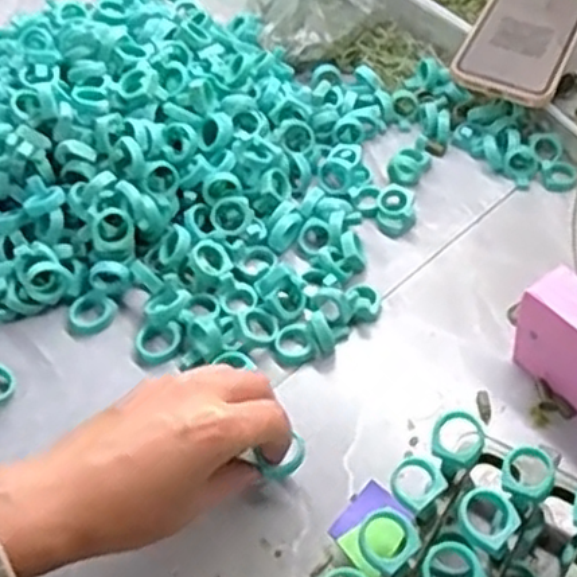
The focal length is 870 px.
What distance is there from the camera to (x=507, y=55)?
65.1 cm

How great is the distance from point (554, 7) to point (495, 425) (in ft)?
1.208

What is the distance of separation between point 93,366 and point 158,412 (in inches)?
6.10

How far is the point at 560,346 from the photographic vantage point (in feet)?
1.617

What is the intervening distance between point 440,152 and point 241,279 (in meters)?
0.194

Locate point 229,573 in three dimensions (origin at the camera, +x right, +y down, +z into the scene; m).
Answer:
(-0.030, 0.147, 0.467)

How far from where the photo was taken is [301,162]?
644 millimetres

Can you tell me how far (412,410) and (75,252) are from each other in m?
0.249

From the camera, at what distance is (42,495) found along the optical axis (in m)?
0.385

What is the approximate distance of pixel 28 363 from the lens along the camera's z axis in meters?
0.568

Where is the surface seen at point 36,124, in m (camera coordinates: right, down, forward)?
(-0.171, -0.112, 0.599)

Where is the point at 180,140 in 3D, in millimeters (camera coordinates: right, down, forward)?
(-76, -105, 616)

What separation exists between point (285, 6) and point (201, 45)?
0.088 metres

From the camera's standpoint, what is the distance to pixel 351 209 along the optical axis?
604mm

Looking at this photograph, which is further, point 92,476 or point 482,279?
point 482,279

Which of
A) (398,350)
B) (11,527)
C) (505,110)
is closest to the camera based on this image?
(11,527)

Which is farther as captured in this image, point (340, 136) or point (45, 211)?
point (340, 136)

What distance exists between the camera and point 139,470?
0.399 meters

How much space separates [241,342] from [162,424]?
147mm

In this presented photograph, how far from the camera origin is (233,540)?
478 millimetres

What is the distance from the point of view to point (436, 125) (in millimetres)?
665

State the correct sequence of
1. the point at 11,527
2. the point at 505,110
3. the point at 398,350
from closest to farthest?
the point at 11,527, the point at 398,350, the point at 505,110
